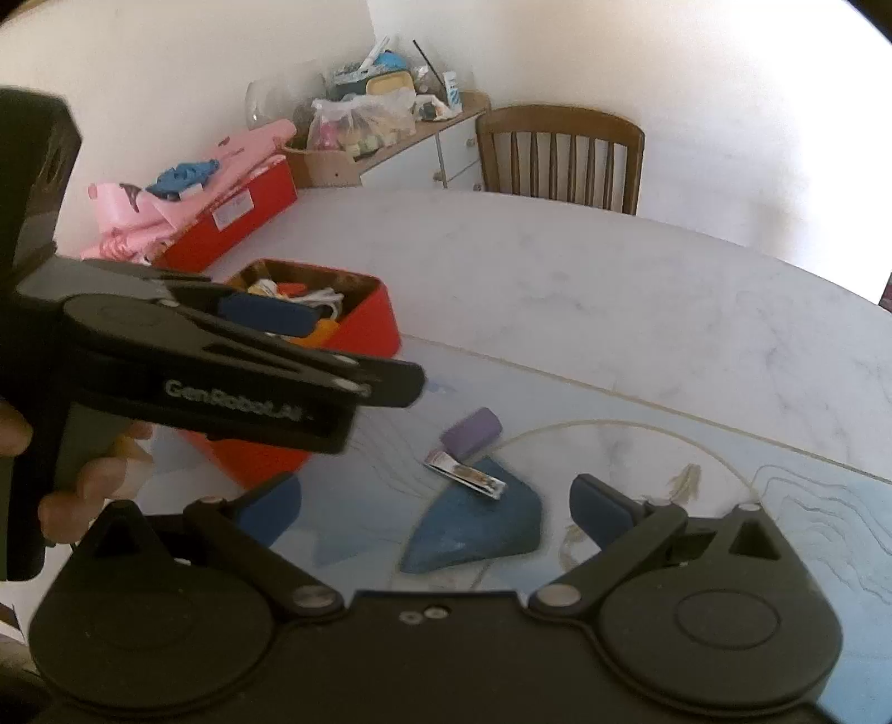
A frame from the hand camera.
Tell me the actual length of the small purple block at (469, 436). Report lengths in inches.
Approximately 1.6 in

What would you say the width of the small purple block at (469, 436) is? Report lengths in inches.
Approximately 0.9 in

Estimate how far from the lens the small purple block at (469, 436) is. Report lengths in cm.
Approximately 26.5 cm

